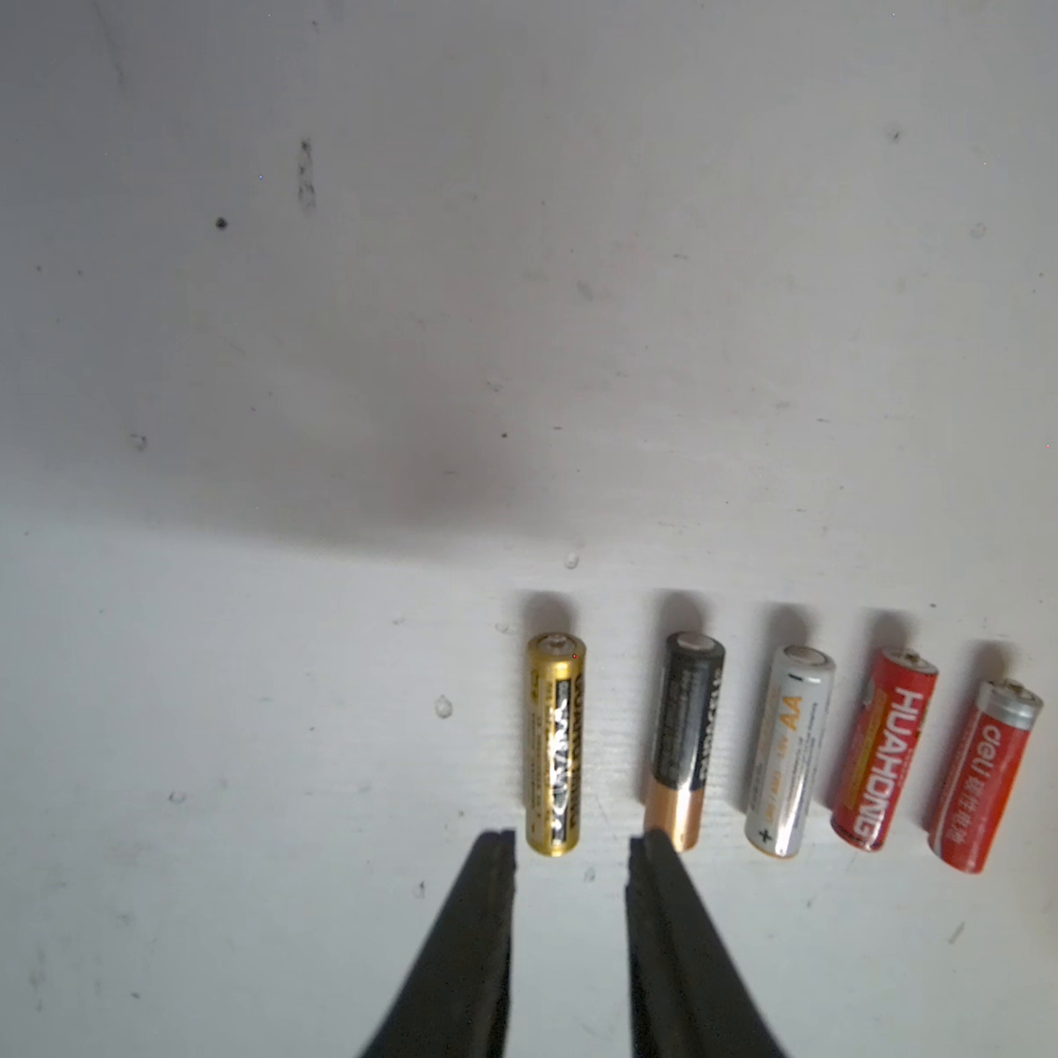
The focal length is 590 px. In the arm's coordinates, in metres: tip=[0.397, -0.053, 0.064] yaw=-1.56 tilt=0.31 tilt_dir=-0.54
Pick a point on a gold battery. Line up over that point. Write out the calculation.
Gold battery: pixel (552, 651)
Where the gripper would land: (550, 726)
Gap right in the image ≈ 0.001 m
Gap up in the image ≈ 0.015 m
Image right, in the arm's axes = (cos(yaw), sin(yaw)) = (cos(-1.56), sin(-1.56)) = (0.011, -1.000)
Image up, in the arm's axes = (-sin(yaw), cos(yaw)) = (1.000, 0.011)
Move = gap right · image right + gap up · image up = 0.001 · (0.011, -1.000) + 0.015 · (1.000, 0.011) = (0.015, -0.001) m
Goal = tip + move = (0.397, -0.053) + (0.015, -0.001) = (0.412, -0.054) m
Length of the move = √(0.015² + (-0.001)²) = 0.015 m
Lined up already (within 0.02 m)? 0.015 < 0.02, so yes
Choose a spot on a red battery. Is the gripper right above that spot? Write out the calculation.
Red battery: pixel (905, 677)
Where the gripper would land: (550, 726)
Gap right in the image ≈ 0.086 m
Gap up in the image ≈ 0.004 m
Image right, in the arm's axes = (cos(yaw), sin(yaw)) = (cos(-1.56), sin(-1.56)) = (0.011, -1.000)
Image up, in the arm's axes = (-sin(yaw), cos(yaw)) = (1.000, 0.011)
Move = gap right · image right + gap up · image up = 0.086 · (0.011, -1.000) + 0.004 · (1.000, 0.011) = (0.005, -0.086) m
Goal = tip + move = (0.397, -0.053) + (0.005, -0.086) = (0.402, -0.139) m
Length of the move = √(0.005² + (-0.086)²) = 0.086 m
Lined up (within 0.02 m)? 0.086 ≥ 0.02, so no
